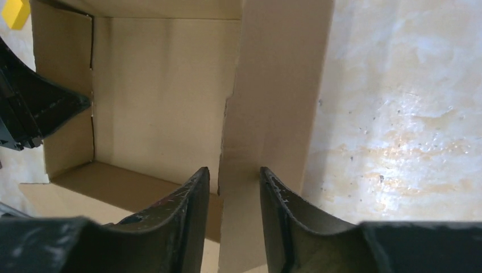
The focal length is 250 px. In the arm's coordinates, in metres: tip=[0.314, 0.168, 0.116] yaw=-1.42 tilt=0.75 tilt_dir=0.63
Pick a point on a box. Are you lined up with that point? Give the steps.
Box: pixel (151, 55)
Going straight down, the gripper lands at: (234, 172)
Offset right in the image ~ -0.142 m
Offset up in the image ~ 0.083 m
Image right, in the arm's axes = (cos(yaw), sin(yaw)) = (cos(-1.42), sin(-1.42)) = (0.150, -0.989)
Image up, in the arm's axes = (-sin(yaw), cos(yaw)) = (0.989, 0.150)
Move = offset right * image right + offset up * image up = -0.142 * (0.150, -0.989) + 0.083 * (0.989, 0.150) = (0.061, 0.153) m
New position = tip + move = (0.314, 0.168) + (0.061, 0.153) = (0.375, 0.321) m
Length of the move = sqrt(0.061**2 + 0.153**2) = 0.165 m
Lined up (within 0.02 m)? 0.165 >= 0.02, so no
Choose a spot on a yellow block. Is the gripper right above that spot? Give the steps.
Yellow block: pixel (15, 11)
Going straight down, the gripper lands at: (234, 172)
Offset right in the image ~ -0.357 m
Offset up in the image ~ 0.146 m
Image right, in the arm's axes = (cos(yaw), sin(yaw)) = (cos(-1.42), sin(-1.42)) = (0.150, -0.989)
Image up, in the arm's axes = (-sin(yaw), cos(yaw)) = (0.989, 0.150)
Move = offset right * image right + offset up * image up = -0.357 * (0.150, -0.989) + 0.146 * (0.989, 0.150) = (0.091, 0.375) m
New position = tip + move = (0.314, 0.168) + (0.091, 0.375) = (0.405, 0.543) m
Length of the move = sqrt(0.091**2 + 0.375**2) = 0.386 m
Lined up (within 0.02 m)? 0.386 >= 0.02, so no
